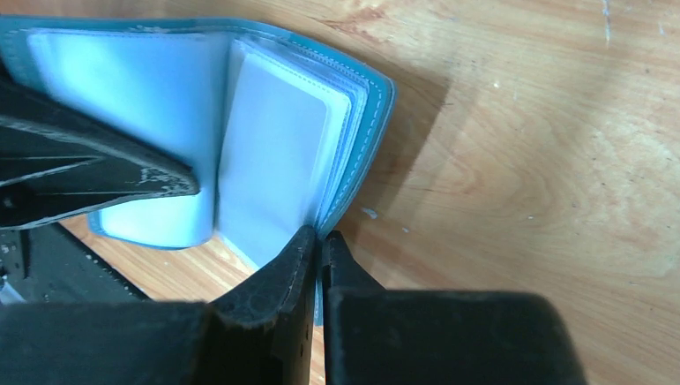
**Depth of the point at <179, 155> from the viewer?**
It's roughly 15.1 centimetres from the lens.

**Compare the point at <264, 152> with the point at <336, 111>: which one is closer to the camera?**
That's the point at <336, 111>.

**I need to know if the point at <559, 142> is closer than 7 centimetres to the camera. (Y/N)**
N

**The point at <265, 223> — depth?**
Looks like 16.0 centimetres.

**Between the point at <336, 111> and the point at <264, 152>, what's the distance?**
Best guess: 4.0 centimetres.

